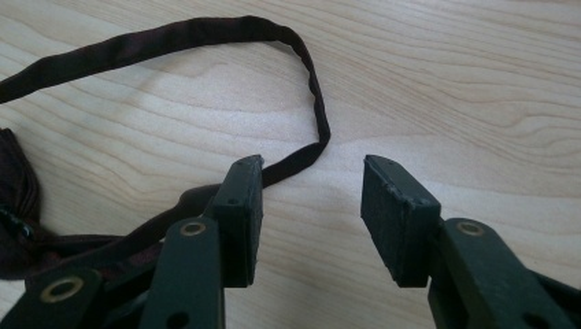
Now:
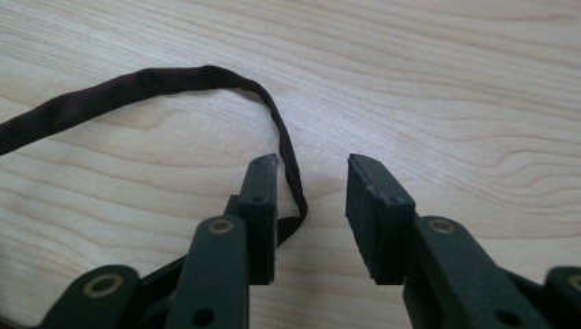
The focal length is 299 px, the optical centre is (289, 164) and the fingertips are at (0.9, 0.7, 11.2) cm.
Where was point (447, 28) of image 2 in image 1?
[465, 5]
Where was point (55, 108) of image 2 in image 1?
[120, 44]
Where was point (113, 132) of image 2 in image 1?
[162, 77]
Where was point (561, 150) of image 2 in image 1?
[576, 115]
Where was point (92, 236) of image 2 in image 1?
[135, 164]
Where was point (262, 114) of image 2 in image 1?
[294, 68]
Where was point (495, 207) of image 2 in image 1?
[512, 164]
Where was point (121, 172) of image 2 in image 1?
[166, 111]
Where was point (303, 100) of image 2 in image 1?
[332, 60]
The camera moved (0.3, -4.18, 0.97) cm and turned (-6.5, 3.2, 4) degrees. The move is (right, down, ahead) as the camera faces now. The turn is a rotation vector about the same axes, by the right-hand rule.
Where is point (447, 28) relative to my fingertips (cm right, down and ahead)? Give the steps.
In image 1: (465, 5)
Lens distortion: small
Without the rotation = (465, 5) rotated by (6.5, -3.2, -4) degrees = (442, -48)
Parallax in y = -48 - 28 = -76 px
Pixels from centre = -48 - 164 = -212 px
Depth = (focal length × move down - pixels from centre × move ahead) / parallax = (299 × (-4.18) - (-212) × 0.97) / (-76) = (-1249.82 - (-205.64)) / (-76) = -1044.18 / (-76) = 13.7 cm
Right of the camera = (x - centre x) × depth / focal length = (447 - 289) × 13.7 / 299 = 7.2 cm
Down from the camera = (y - centre y) × depth / focal length = (28 - 164) × 13.7 / 299 = -6.2 cm
From the fingertips = (right, down, depth) - fingertips = (7.2, -6.2, 13.7) - (0.9, 0.7, 11.2) = (6.3, -6.9, 2.5) cm
Is that point where the fingertips would close? no
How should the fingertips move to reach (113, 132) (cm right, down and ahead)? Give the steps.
In image 1: (162, 77)
Lens distortion: small
Without the rotation = (162, 77) rotated by (6.5, -3.2, -4) degrees = (129, 46)
Parallax in y = 46 - 132 = -86 px
Pixels from centre = 46 - 164 = -118 px
Depth = (focal length × move down - pixels from centre × move ahead) / parallax = (299 × (-4.18) - (-118) × 0.97) / (-86) = (-1249.82 - (-114.46)) / (-86) = -1135.36 / (-86) = 13.2 cm
Right of the camera = (x - centre x) × depth / focal length = (113 - 289) × 13.2 / 299 = -7.8 cm
Down from the camera = (y - centre y) × depth / focal length = (132 - 164) × 13.2 / 299 = -1.4 cm
From the fingertips = (right, down, depth) - fingertips = (-7.8, -1.4, 13.2) - (0.9, 0.7, 11.2) = (-8.7, -2.1, 2.0) cm
Is that point where the fingertips would close? no
